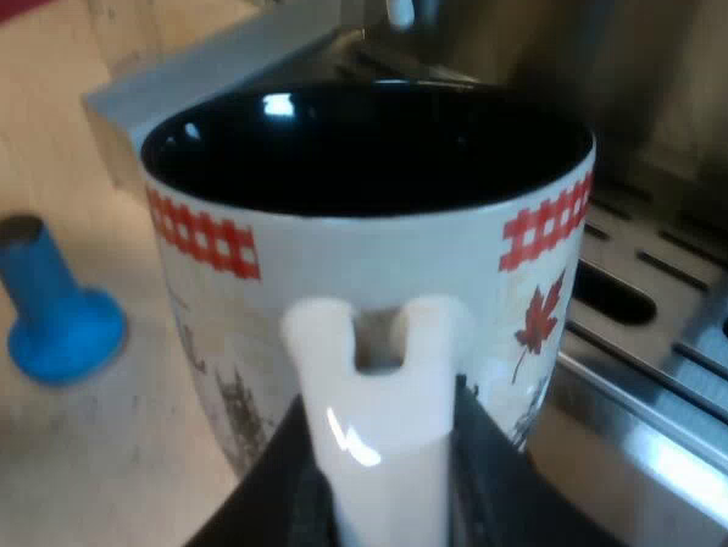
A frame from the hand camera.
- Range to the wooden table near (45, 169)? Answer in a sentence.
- The wooden table near (45, 169) sits about 47.7 centimeters away.
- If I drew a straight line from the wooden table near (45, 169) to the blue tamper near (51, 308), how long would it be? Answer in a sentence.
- That's roughly 18.1 centimeters.
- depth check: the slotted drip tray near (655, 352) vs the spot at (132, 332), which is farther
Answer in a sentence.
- The spot at (132, 332) is the more distant one.
